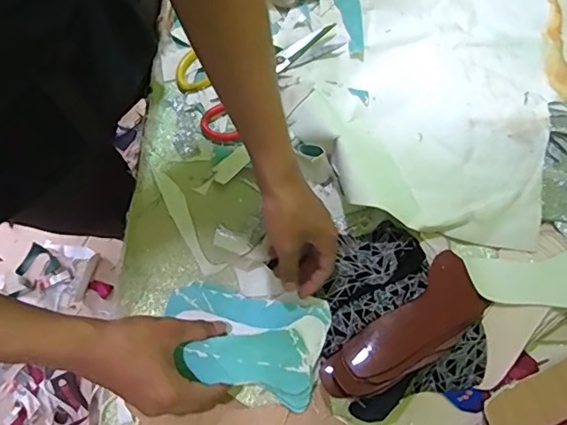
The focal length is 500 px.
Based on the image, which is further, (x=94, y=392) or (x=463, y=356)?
(x=94, y=392)

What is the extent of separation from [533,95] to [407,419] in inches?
16.16

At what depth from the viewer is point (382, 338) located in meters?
0.54

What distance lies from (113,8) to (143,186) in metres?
0.21

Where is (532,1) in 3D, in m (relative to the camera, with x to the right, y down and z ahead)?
(0.339, -0.287, 0.675)

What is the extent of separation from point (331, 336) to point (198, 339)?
147 millimetres

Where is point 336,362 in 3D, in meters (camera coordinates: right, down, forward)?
(0.055, 0.156, 0.520)

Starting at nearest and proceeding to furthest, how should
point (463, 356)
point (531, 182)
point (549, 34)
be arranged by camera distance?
point (463, 356)
point (531, 182)
point (549, 34)

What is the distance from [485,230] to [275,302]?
10.30 inches

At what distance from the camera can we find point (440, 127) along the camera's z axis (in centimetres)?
61.1

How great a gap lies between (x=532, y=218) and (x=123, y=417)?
20.22 inches

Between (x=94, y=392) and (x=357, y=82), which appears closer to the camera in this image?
(x=357, y=82)

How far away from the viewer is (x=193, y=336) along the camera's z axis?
483mm

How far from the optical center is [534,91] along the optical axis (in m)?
0.61

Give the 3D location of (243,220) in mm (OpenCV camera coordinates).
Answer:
(-48, 10, 591)

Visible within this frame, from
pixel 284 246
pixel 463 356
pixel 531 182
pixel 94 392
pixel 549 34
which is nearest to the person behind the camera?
pixel 284 246

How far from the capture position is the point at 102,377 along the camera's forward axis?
45.5cm

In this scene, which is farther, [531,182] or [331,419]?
[531,182]

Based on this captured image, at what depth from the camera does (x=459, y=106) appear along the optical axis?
615 mm

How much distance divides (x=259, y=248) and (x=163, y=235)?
0.12 meters

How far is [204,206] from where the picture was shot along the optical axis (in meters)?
0.60

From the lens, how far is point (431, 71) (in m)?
0.63

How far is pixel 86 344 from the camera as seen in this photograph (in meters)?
0.43
